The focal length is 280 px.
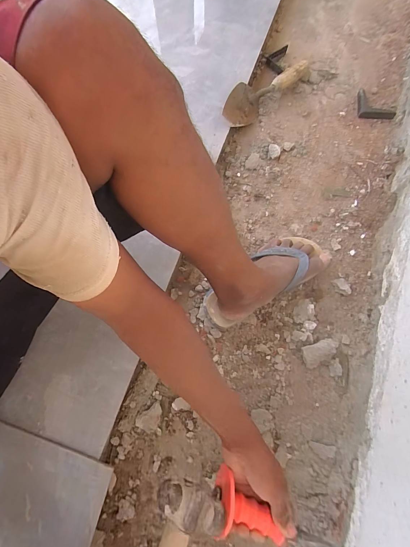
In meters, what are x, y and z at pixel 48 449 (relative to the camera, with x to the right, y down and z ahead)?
(-0.257, 0.278, 0.473)

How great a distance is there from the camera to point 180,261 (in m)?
0.589

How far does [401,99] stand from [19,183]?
846mm

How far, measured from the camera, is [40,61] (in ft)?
0.512

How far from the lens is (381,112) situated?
2.124ft

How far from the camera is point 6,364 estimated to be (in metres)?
0.413

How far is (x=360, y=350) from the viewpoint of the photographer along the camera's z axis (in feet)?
1.791

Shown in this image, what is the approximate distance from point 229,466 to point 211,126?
628 mm

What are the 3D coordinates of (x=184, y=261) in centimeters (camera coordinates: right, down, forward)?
(-4.7, -3.2, 58.8)

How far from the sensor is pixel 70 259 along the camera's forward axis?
21.1 cm

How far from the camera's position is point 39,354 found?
1.641ft

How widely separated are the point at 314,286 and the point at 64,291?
476 millimetres

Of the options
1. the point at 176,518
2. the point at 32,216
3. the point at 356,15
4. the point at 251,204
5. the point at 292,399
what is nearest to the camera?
the point at 32,216

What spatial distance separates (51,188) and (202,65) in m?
0.659

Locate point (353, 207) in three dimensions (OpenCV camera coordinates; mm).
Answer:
(310, -149, 608)

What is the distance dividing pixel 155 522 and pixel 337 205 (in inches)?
26.31

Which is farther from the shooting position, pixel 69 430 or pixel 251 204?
pixel 251 204

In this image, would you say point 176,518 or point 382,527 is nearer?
point 176,518

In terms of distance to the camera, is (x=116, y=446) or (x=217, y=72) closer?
(x=116, y=446)

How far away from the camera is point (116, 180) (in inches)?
9.35

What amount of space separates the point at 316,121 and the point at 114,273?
25.34 inches

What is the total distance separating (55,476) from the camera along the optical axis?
0.464 meters

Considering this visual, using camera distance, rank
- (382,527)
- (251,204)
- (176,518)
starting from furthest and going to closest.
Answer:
1. (251,204)
2. (382,527)
3. (176,518)
